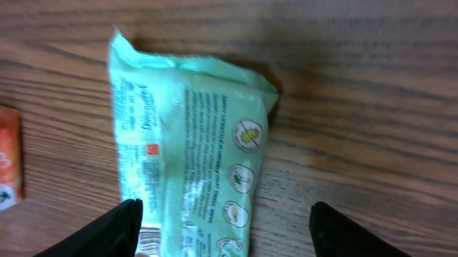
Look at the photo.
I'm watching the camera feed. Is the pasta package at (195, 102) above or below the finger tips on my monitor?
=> Above.
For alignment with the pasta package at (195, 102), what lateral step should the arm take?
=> 1.4 cm to the left.
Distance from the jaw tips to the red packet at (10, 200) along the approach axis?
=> Around 5.4 cm.
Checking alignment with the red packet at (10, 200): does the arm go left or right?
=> Left.
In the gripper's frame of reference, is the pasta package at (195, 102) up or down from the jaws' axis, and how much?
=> 3.9 cm up.
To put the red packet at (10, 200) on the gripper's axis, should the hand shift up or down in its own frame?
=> Down.
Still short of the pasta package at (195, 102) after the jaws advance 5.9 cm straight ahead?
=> No.
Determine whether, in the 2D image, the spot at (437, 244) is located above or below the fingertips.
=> Below.
